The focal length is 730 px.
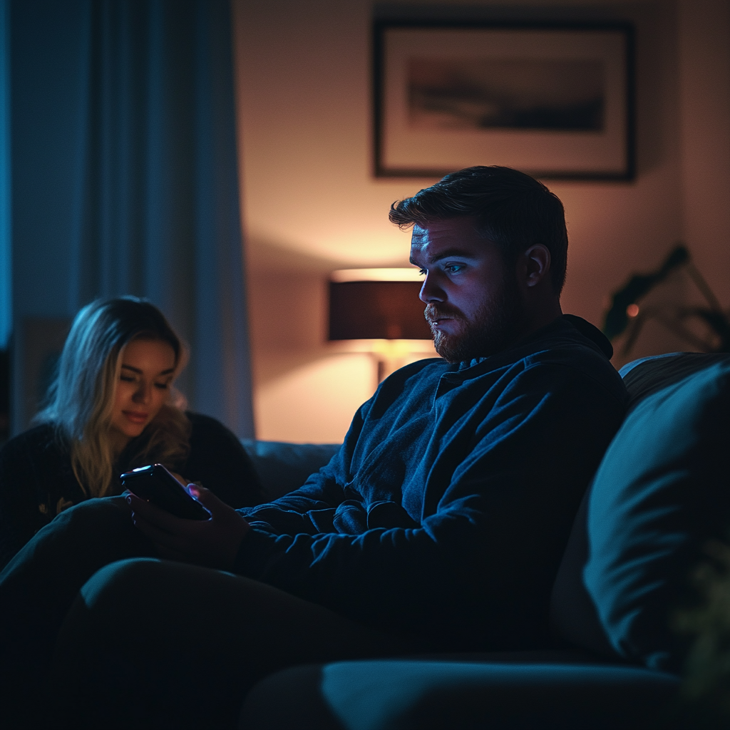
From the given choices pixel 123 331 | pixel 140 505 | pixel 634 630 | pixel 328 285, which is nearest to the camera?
pixel 634 630

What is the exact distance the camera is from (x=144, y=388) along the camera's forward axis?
5.81 ft

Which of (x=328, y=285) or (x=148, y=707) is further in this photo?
(x=328, y=285)

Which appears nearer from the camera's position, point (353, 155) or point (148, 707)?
point (148, 707)

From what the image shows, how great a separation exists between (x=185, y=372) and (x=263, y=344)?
1.19 feet

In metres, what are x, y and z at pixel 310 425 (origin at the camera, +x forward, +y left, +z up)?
(3.24, 0.24, -0.27)

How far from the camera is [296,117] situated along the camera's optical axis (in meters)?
3.27

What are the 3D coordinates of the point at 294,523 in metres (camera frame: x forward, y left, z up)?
(1.25, 0.12, -0.27)

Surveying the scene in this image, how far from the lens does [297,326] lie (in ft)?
10.7

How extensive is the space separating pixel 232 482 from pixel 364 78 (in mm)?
2259

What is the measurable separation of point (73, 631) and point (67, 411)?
110 cm

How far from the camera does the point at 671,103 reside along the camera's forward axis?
10.8 feet

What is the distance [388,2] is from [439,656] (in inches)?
123

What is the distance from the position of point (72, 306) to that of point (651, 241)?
256cm

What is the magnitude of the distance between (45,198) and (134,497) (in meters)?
2.49

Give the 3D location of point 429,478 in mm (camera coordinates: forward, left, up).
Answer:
(1021, -91, -160)

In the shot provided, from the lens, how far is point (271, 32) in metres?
3.25

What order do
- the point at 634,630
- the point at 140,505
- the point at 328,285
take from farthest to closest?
the point at 328,285
the point at 140,505
the point at 634,630

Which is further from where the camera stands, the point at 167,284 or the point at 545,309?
the point at 167,284

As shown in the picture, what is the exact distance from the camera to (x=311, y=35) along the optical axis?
3.26 metres

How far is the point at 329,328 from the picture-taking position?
9.20ft

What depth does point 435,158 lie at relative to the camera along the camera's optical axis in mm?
3281

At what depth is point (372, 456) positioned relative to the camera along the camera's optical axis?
1.24m
